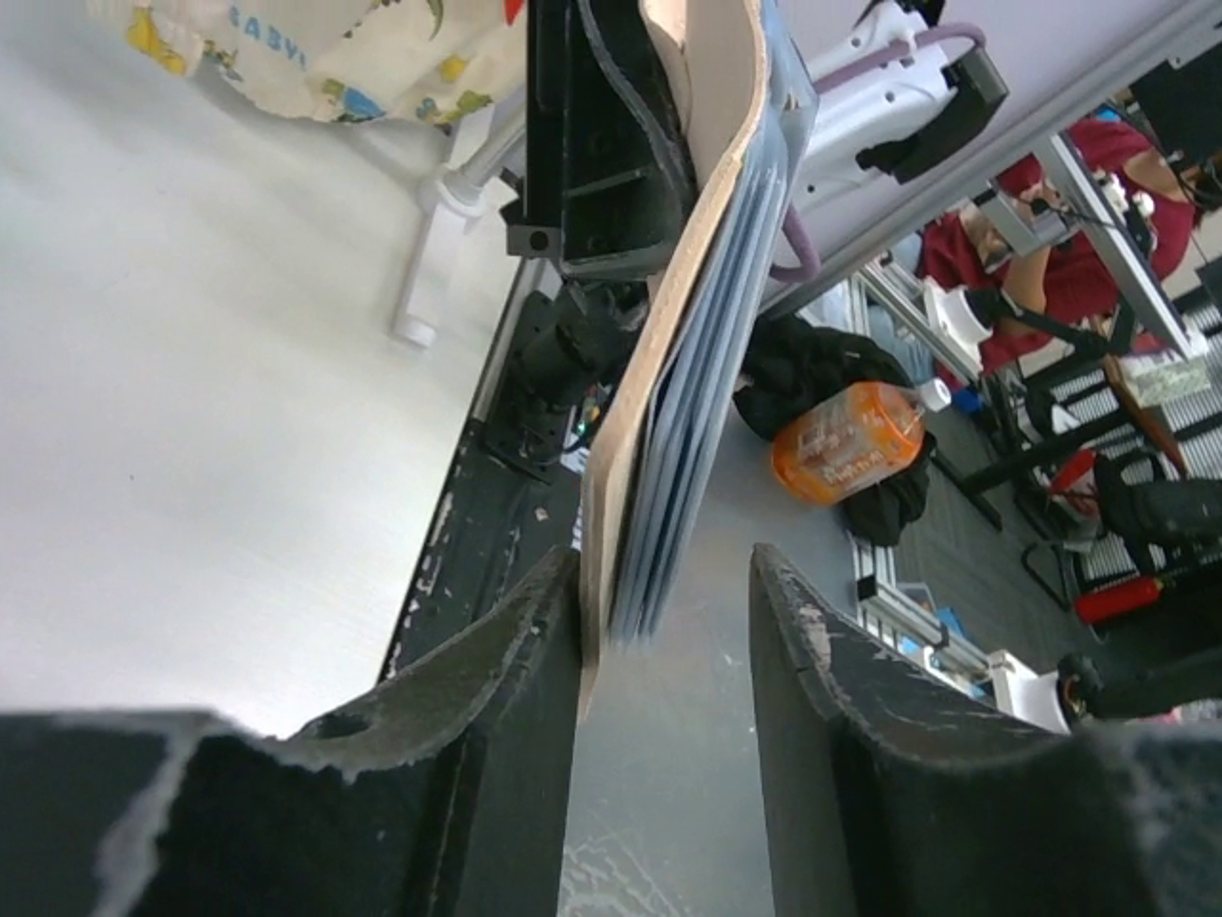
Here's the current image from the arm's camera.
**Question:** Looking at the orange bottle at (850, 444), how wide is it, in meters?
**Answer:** 0.106 meters, roughly.

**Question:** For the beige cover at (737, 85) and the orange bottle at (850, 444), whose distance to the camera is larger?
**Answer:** The orange bottle, I'd say.

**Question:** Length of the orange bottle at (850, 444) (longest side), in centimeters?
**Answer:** I'd say 20.6 centimeters.

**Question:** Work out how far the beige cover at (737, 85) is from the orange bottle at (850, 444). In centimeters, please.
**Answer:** Somewhere around 74.8 centimeters.

